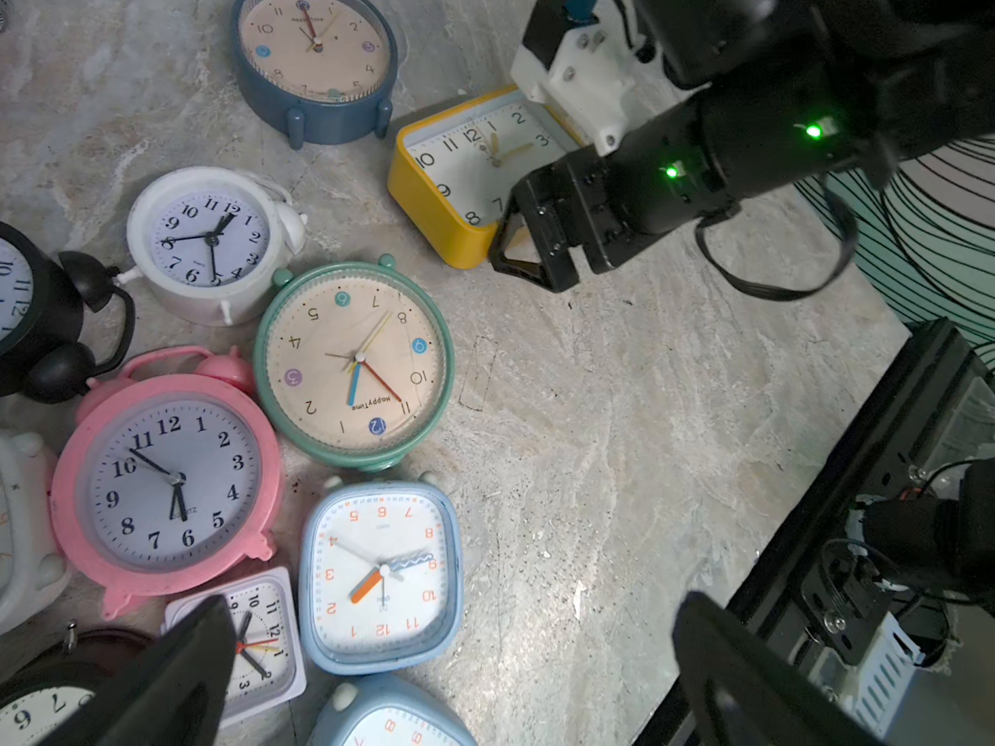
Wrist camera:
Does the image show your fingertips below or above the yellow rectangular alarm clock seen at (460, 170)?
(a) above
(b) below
b
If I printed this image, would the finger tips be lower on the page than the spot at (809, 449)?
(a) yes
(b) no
a
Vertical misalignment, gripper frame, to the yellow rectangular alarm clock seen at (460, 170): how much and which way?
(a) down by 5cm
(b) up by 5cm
b
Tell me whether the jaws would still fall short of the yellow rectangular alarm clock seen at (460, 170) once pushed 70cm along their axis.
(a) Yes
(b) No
b
